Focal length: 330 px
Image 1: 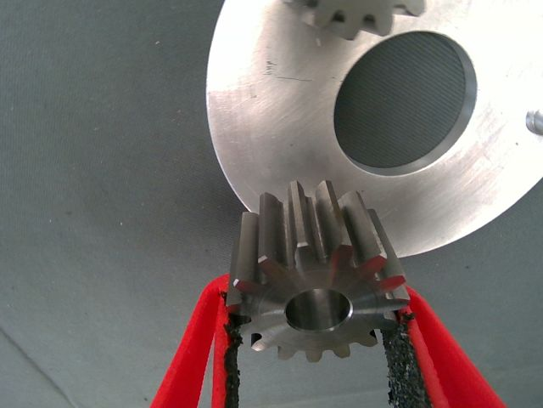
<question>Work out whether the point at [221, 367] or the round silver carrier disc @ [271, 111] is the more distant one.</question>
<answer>round silver carrier disc @ [271, 111]</answer>
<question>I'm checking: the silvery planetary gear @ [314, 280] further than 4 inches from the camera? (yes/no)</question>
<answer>no</answer>
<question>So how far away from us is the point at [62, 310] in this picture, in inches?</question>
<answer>6.5</answer>
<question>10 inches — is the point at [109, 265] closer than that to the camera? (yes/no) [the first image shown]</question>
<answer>yes</answer>
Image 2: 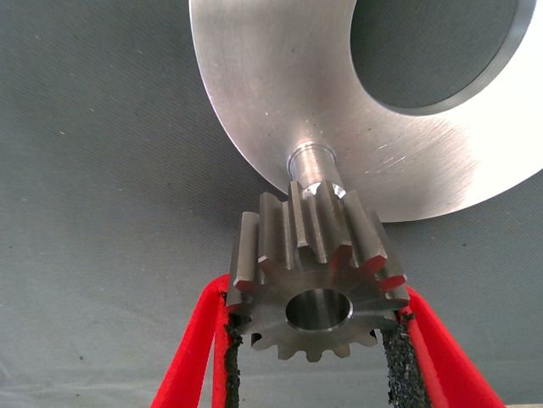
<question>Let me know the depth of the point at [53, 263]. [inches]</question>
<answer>5.6</answer>
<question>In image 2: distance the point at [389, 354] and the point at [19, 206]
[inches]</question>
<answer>5.4</answer>
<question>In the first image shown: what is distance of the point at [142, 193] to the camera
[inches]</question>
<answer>5.2</answer>
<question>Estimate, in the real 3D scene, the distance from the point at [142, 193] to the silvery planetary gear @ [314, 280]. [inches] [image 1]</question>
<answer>3.5</answer>
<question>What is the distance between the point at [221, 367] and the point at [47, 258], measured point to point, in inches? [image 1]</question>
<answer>4.6</answer>
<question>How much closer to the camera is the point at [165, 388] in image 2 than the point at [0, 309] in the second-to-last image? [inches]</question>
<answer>4.1</answer>
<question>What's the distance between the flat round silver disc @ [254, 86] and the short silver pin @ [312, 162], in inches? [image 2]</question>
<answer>1.1</answer>
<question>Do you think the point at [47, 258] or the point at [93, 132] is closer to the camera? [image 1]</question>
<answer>point at [93, 132]</answer>
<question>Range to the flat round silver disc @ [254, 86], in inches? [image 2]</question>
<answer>3.8</answer>
